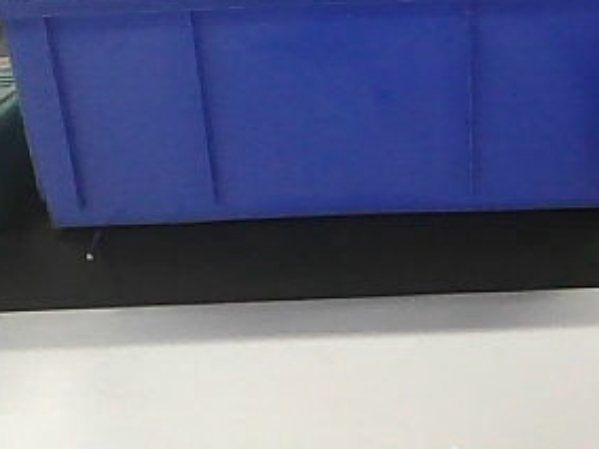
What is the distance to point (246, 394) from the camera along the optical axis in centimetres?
61.7

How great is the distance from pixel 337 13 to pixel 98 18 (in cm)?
16.1

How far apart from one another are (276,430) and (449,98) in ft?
0.914

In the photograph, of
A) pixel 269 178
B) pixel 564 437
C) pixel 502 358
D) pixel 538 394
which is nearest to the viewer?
pixel 564 437

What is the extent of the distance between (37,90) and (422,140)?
0.891 ft

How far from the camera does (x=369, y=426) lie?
0.570 meters

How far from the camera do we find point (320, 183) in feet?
2.500

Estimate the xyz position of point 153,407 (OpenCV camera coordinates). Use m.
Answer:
(-0.084, 0.106, 0.614)

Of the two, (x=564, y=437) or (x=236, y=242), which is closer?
(x=564, y=437)

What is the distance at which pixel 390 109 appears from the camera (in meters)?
0.736

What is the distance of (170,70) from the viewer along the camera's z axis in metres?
0.743

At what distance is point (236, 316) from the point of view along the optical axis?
2.374 feet

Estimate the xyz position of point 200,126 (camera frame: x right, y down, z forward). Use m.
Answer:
(-0.070, -0.070, 0.755)

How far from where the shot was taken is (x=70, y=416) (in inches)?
24.10

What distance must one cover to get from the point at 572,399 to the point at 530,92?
0.787 ft

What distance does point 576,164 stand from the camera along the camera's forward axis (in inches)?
28.94

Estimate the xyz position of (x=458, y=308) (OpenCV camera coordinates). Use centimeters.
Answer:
(10.7, 5.7, 70.2)

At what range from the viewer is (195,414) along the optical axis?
1.974ft

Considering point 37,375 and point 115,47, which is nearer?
point 37,375

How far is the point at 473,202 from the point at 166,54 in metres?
0.238

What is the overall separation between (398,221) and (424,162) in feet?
0.168

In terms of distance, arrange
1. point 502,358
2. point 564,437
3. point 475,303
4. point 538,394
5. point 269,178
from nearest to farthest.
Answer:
1. point 564,437
2. point 538,394
3. point 502,358
4. point 475,303
5. point 269,178

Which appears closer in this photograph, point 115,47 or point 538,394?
point 538,394
